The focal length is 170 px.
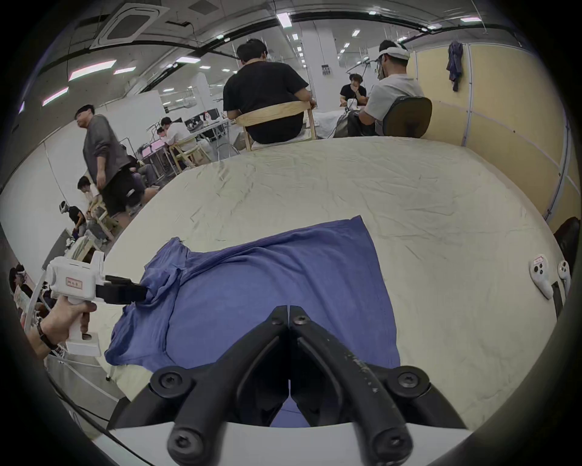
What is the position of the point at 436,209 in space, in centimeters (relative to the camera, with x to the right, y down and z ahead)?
(34.8, -5.7, 31.4)

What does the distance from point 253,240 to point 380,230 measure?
0.268m

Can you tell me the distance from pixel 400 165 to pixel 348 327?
0.552 m

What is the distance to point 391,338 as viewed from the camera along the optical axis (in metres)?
0.176

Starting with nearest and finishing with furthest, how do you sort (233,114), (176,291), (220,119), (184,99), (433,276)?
(433,276) < (176,291) < (233,114) < (220,119) < (184,99)

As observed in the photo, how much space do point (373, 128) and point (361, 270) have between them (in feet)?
4.244

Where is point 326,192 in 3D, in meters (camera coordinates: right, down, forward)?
(0.093, -0.111, 0.446)

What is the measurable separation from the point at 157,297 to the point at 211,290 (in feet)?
0.470

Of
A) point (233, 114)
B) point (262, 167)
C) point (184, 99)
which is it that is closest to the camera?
point (262, 167)

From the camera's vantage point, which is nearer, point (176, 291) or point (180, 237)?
point (176, 291)

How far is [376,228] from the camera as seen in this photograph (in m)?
0.319

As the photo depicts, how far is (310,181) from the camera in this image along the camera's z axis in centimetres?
50.3

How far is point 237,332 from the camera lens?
0.229m

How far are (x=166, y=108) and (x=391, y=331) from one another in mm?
7967

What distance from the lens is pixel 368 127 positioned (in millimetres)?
1094

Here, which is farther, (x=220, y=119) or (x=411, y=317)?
(x=220, y=119)

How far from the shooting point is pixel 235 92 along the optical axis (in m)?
0.876

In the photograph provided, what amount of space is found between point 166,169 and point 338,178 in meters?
4.678

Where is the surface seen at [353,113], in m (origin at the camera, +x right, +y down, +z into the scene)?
(0.542, -1.046, 1.208)

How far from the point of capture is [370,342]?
0.587 ft

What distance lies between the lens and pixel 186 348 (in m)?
0.215

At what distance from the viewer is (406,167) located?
47.3 centimetres

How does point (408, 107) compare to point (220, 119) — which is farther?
point (220, 119)
